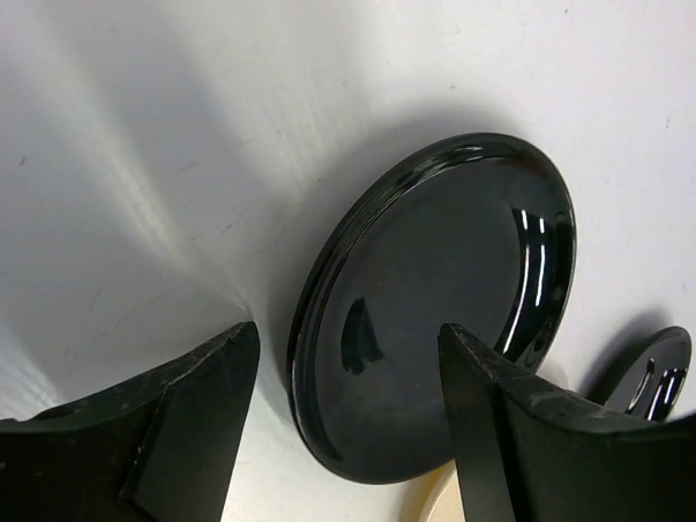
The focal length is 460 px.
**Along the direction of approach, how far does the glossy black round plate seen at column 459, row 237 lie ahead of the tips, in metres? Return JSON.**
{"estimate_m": 0.044}

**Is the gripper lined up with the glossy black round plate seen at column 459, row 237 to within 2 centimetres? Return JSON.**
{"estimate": false}

